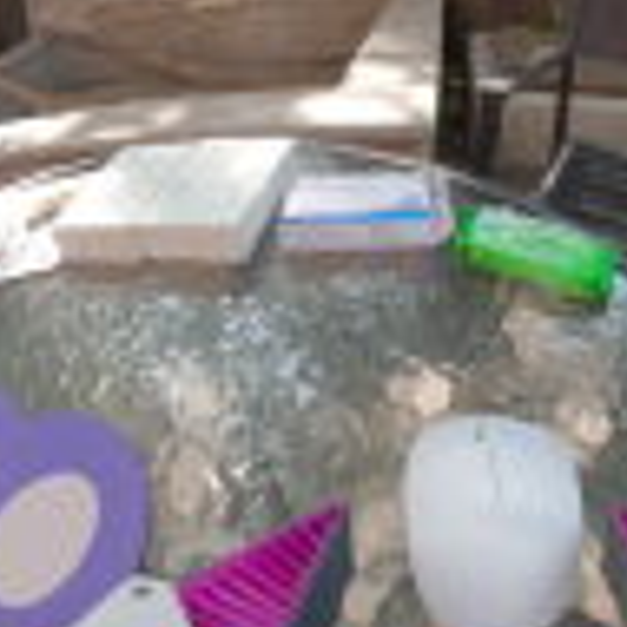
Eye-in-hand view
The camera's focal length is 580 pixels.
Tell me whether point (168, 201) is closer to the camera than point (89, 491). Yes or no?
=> No
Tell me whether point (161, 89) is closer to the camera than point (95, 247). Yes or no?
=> No
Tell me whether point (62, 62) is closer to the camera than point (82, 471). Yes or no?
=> No
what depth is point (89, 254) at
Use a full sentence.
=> Point (89, 254) lies at roughly 381 millimetres from the camera.
